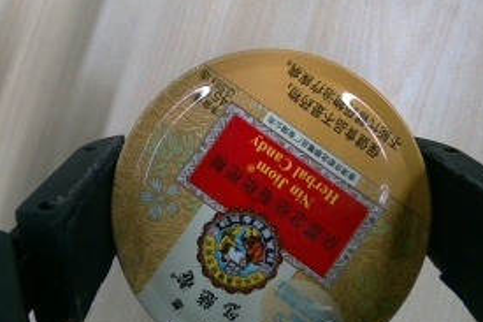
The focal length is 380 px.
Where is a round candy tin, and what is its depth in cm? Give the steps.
Location: (273, 187)
Edge pixels: (115, 197), (427, 197)
Size in the image = 427 − 115 = 312 px
Actual size ≈ 6.6 cm
Depth = focal length × actual size / size in the image = 380 × 6.6 / 312 = 8.0 cm
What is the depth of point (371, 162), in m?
0.078
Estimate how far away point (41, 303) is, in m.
0.070
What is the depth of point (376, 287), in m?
0.078
